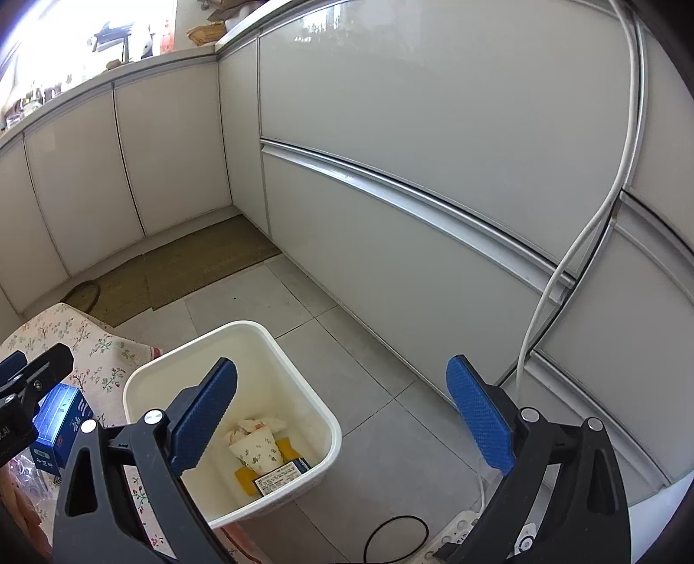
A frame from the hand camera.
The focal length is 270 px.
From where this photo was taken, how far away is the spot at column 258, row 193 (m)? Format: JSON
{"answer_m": 0.757}
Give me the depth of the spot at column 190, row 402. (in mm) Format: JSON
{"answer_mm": 72}
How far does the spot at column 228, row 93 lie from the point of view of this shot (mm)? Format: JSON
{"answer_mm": 658}
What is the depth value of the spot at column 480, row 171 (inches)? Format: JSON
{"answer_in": 9.5}
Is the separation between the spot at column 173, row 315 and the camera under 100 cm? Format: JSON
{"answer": true}
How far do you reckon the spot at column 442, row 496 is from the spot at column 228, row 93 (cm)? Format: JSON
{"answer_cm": 122.7}
